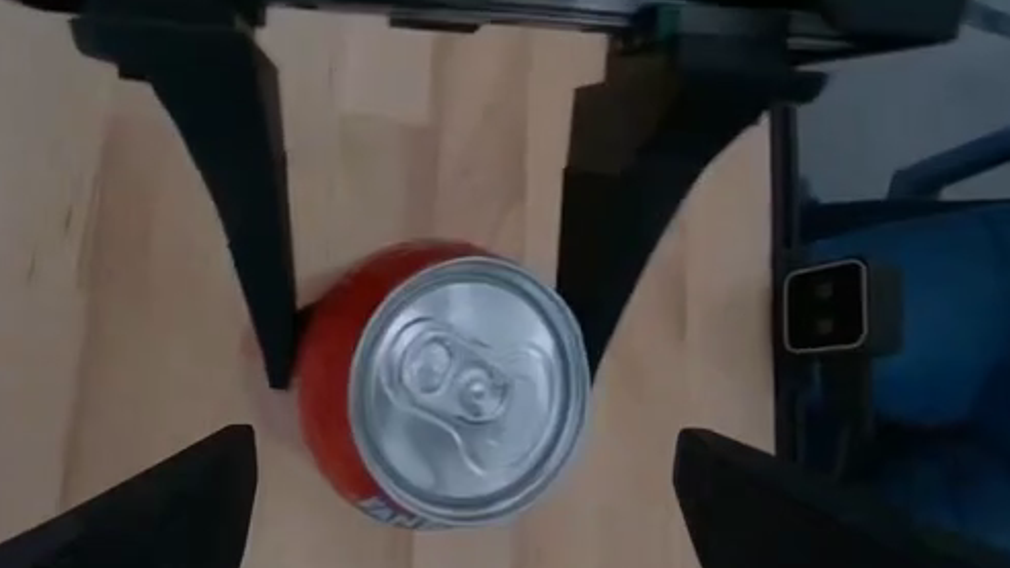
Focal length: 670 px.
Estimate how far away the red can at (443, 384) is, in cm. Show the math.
Real size ≈ 6.2 cm
Edges: (298, 384), (588, 384)
Size in the image = 588 - 298 = 290 px
Distance from the camera = focal length · real size / size in the image = 670 · 6.2 / 290 = 14.3 cm
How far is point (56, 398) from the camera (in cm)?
24.9
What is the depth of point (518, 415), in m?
0.14
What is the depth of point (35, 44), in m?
0.26
